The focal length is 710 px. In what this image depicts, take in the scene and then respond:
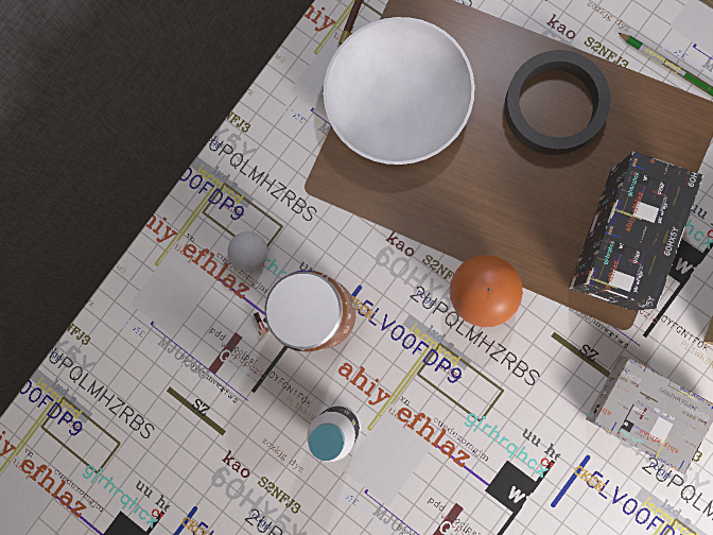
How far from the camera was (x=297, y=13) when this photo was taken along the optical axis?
142.6cm

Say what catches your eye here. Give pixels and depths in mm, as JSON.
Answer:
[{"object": "box", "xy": [636, 233], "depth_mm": 619}, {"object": "bowl", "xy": [399, 90], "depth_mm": 720}, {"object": "jar", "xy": [310, 311], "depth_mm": 592}]

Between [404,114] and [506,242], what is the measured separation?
165 mm

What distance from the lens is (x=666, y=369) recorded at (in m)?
0.679

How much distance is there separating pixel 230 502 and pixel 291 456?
0.075 m

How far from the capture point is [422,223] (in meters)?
0.711

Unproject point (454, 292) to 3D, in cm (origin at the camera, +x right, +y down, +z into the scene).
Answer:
(9.1, 2.3, 65.5)

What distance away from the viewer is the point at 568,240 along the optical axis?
697 mm

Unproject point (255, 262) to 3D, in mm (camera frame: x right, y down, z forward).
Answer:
(-99, -5, 690)

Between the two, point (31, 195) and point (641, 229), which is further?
point (31, 195)

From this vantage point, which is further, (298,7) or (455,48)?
(298,7)

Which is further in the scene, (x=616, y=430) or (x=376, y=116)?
(x=376, y=116)

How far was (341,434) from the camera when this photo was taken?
597mm

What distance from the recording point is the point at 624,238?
61.9 centimetres

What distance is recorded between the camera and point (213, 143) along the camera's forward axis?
73.7cm

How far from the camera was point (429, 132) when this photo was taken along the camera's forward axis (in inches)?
27.99

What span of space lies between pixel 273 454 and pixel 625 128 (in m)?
0.477

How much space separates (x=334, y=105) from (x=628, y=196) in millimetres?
292
